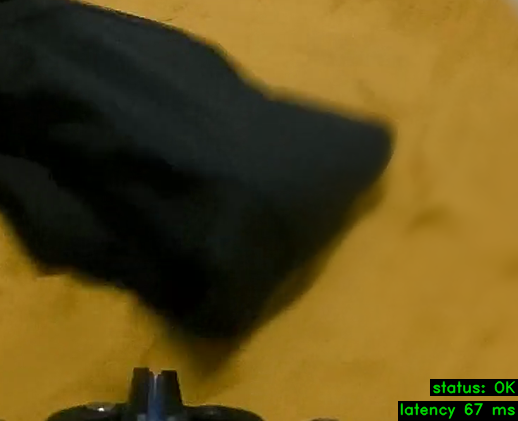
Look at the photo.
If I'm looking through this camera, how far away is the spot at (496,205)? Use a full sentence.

The camera sees the spot at (496,205) at a depth of 32.8 cm.

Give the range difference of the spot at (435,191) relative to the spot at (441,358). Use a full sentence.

The depth of the spot at (435,191) minus the depth of the spot at (441,358) comes out to 12.0 cm.

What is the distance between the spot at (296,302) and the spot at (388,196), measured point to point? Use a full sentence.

The actual distance between the spot at (296,302) and the spot at (388,196) is close to 12.0 cm.

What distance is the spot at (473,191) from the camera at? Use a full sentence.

The depth of the spot at (473,191) is 33.0 cm.

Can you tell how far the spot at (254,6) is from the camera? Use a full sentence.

The estimated depth of the spot at (254,6) from the camera is 62.1 cm.

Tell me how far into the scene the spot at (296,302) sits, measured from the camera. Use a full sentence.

From where the picture was taken, the spot at (296,302) is about 19.3 cm away.

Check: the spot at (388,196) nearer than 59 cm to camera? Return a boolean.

True

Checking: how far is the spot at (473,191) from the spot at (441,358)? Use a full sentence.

A straight line from the spot at (473,191) to the spot at (441,358) would be 17.0 cm long.

